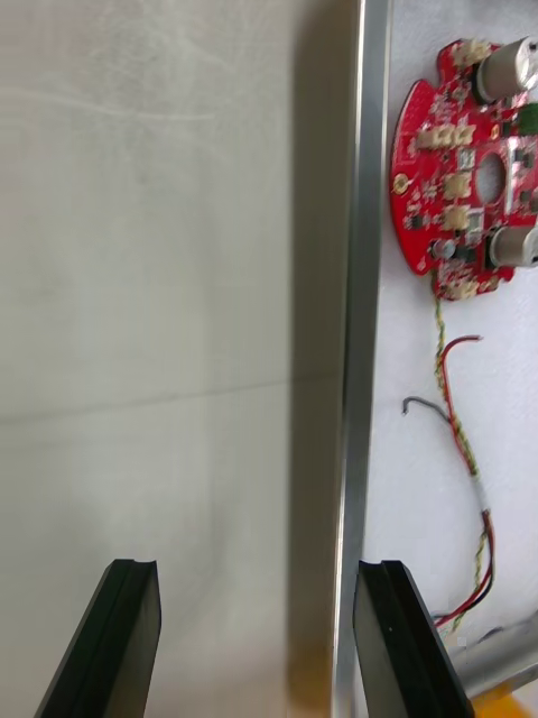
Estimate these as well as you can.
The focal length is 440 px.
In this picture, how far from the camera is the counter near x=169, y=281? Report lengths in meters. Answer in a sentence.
Seen from the camera, the counter near x=169, y=281 lies at a depth of 0.150 m.
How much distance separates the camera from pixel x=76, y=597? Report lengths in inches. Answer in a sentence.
Measured from the camera, pixel x=76, y=597 is 6.5 in away.
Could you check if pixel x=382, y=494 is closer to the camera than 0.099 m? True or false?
False
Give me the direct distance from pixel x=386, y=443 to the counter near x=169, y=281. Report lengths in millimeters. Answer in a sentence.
The 3D distance between pixel x=386, y=443 and the counter near x=169, y=281 comes to 124 mm.
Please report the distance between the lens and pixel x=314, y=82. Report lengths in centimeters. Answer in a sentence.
The camera sees pixel x=314, y=82 at a depth of 15.1 cm.
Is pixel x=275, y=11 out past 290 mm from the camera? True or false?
False
